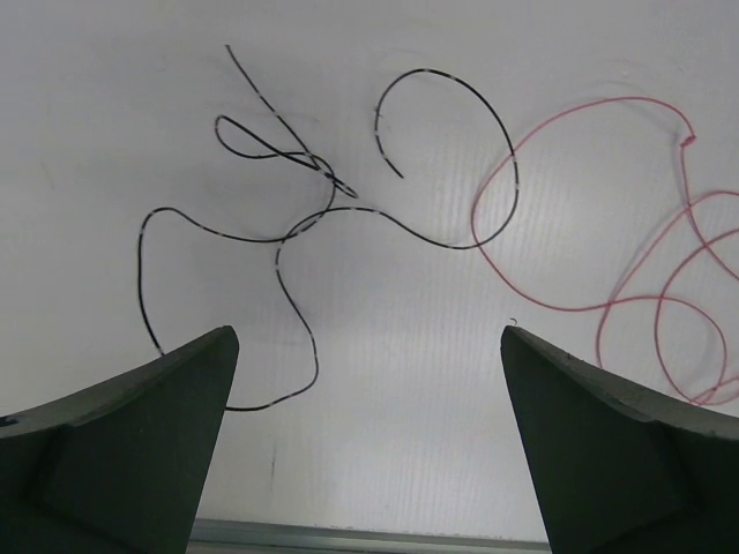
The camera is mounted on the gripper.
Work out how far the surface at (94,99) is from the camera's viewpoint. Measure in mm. 241
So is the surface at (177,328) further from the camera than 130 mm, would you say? Yes.
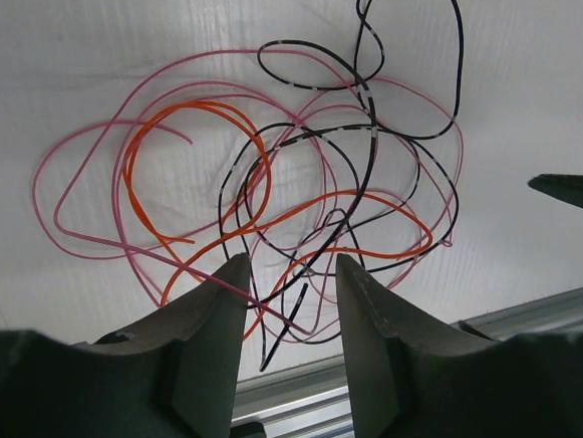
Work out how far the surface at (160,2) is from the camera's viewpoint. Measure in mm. 162
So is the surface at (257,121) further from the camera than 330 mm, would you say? No.
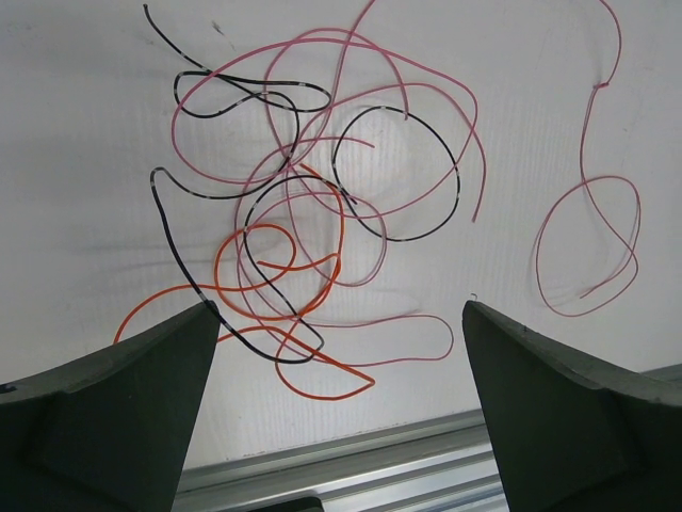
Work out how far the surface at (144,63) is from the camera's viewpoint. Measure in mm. 202
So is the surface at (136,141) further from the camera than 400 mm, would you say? No.
